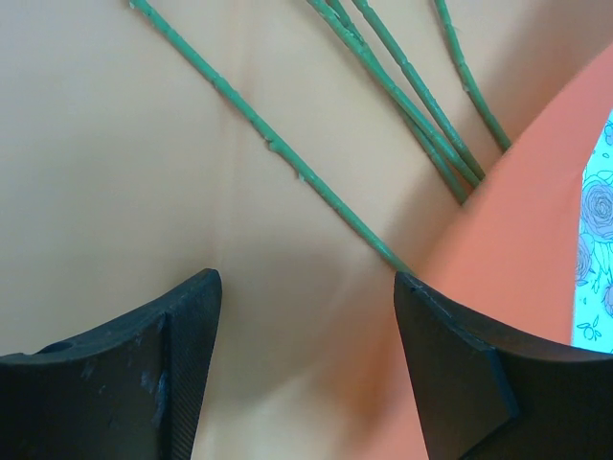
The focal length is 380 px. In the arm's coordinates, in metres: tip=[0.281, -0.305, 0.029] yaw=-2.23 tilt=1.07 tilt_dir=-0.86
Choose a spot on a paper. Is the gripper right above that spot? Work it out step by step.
Paper: at (592, 320)
Spot straight below the gripper: (293, 279)
Error right in the picture ~ 0.187 m
Error up in the picture ~ -0.022 m
Picture right, in the arm's axes = (cos(yaw), sin(yaw)) = (cos(-2.23), sin(-2.23)) = (-0.612, -0.790)
Picture up, in the arm's axes = (-sin(yaw), cos(yaw)) = (0.790, -0.612)
Move = error right * picture right + error up * picture up = 0.187 * (-0.612, -0.790) + (-0.022) * (0.790, -0.612) = (-0.132, -0.134) m
New position = tip + move = (0.281, -0.305) + (-0.132, -0.134) = (0.149, -0.439) m
Length of the move = sqrt((-0.132)**2 + (-0.134)**2) = 0.188 m
Lined up (within 0.02 m)? 0.188 >= 0.02, so no
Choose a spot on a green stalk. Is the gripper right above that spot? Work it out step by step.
Green stalk: at (273, 139)
Spot straight below the gripper: (293, 279)
Error right in the picture ~ -0.011 m
Error up in the picture ~ 0.061 m
Picture right, in the arm's axes = (cos(yaw), sin(yaw)) = (cos(-2.23), sin(-2.23)) = (-0.612, -0.790)
Picture up, in the arm's axes = (-sin(yaw), cos(yaw)) = (0.790, -0.612)
Move = error right * picture right + error up * picture up = -0.011 * (-0.612, -0.790) + 0.061 * (0.790, -0.612) = (0.055, -0.029) m
New position = tip + move = (0.281, -0.305) + (0.055, -0.029) = (0.336, -0.334) m
Length of the move = sqrt(0.055**2 + (-0.029)**2) = 0.062 m
Lined up (within 0.02 m)? 0.062 >= 0.02, so no
